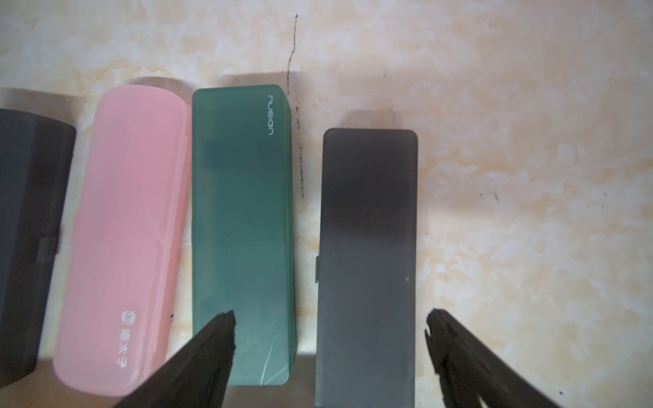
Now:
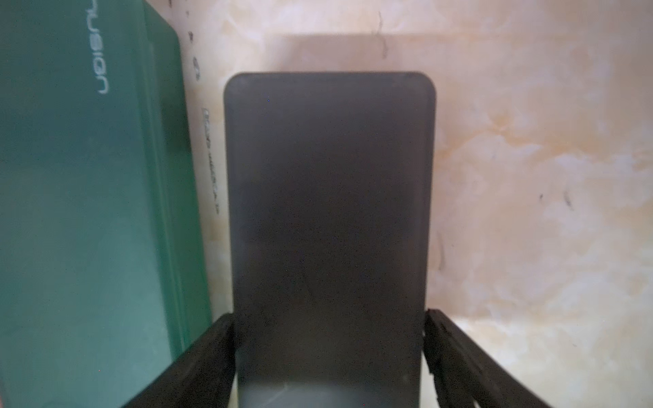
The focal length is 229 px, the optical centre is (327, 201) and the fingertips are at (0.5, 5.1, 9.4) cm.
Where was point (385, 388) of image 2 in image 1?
[396, 284]
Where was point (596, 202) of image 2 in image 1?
[512, 198]
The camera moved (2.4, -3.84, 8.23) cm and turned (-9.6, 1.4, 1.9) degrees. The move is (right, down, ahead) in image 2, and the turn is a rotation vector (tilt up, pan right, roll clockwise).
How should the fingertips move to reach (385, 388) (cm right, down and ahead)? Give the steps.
Same point in image 1: (396, 284)
Lens distortion: small
With the camera's turn undone = (396, 284) rotated by (9.6, -1.4, -1.9) degrees = (389, 240)
Parallax in y = 240 - 388 = -148 px
Pixels from centre = 240 - 201 = 39 px
Depth = (focal length · move down - pixels from centre · move ahead) / parallax = (229 · (-3.84) - 39 · 8.23) / (-148) = (-879.36 - 320.97) / (-148) = -1200.33 / (-148) = 8.1 cm
Right of the camera ≈ 2.0 cm
Down from the camera ≈ 6.2 cm
Offset = (right, down, depth) - fingertips = (2.0, 6.2, 8.1) - (0.5, 5.1, 9.4) = (1.5, 1.1, -1.3) cm
Between the fingers? yes
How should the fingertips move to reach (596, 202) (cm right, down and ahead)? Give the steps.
Same point in image 1: (512, 198)
Lens distortion: small
With the camera's turn undone = (512, 198) rotated by (9.6, -1.4, -1.9) degrees = (505, 154)
Parallax in x = 505 - 596 = -91 px
Pixels from centre = 505 - 327 = 178 px
Depth = (focal length · move right - pixels from centre · move ahead) / parallax = (229 · 2.4 - 178 · 8.23) / (-91) = (549.6 - 1464.94) / (-91) = -915.34 / (-91) = 10.1 cm
Right of the camera = (x - centre x) · depth / focal length = (596 - 327) · 10.1 / 229 = 11.9 cm
Down from the camera = (y - centre y) · depth / focal length = (202 - 201) · 10.1 / 229 = 0.0 cm
Offset = (right, down, depth) - fingertips = (11.9, 0.0, 10.1) - (0.5, 5.1, 9.4) = (11.4, -5.1, 0.7) cm
Between the fingers? no
